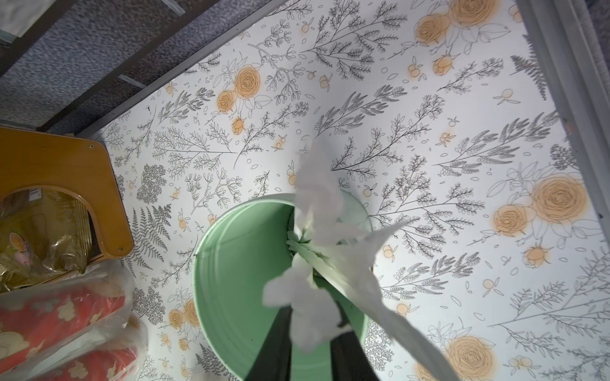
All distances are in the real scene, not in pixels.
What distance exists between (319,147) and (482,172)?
0.173 meters

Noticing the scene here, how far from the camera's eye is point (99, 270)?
1.157 ft

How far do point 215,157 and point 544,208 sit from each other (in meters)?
0.380

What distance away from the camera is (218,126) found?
1.005 feet

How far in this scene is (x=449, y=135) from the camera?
0.223 meters

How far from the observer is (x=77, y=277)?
12.85 inches

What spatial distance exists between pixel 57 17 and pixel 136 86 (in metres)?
0.126

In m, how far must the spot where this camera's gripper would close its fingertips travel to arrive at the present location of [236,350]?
0.078

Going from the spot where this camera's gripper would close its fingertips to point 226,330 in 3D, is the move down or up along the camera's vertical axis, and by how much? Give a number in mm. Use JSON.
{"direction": "down", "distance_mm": 36}

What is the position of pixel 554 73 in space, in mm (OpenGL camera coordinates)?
(233, 105, -200)

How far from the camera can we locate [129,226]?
36.7 centimetres

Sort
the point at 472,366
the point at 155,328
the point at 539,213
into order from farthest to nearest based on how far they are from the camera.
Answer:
the point at 155,328
the point at 472,366
the point at 539,213

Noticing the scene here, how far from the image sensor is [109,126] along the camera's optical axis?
37.0 cm

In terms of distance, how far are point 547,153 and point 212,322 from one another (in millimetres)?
317

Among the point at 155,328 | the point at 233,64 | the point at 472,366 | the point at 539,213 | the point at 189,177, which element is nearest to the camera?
the point at 539,213

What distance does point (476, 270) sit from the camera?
0.725ft

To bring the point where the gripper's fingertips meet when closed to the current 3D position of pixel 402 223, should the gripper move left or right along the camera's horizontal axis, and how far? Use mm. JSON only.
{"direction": "right", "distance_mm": 104}

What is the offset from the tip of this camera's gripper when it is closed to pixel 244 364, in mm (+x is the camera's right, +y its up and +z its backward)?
(-40, -49, -37)

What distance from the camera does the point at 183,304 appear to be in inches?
13.33

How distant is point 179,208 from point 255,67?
0.227 meters

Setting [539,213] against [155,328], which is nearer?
[539,213]

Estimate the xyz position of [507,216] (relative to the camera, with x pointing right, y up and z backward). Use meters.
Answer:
(0.198, -0.023, -0.211)

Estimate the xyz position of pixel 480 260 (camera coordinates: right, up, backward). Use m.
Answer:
(0.178, -0.065, -0.219)

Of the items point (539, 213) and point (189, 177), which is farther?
point (189, 177)

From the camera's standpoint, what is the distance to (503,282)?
214 millimetres

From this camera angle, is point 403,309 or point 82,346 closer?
point 403,309

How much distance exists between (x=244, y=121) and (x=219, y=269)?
0.660 ft
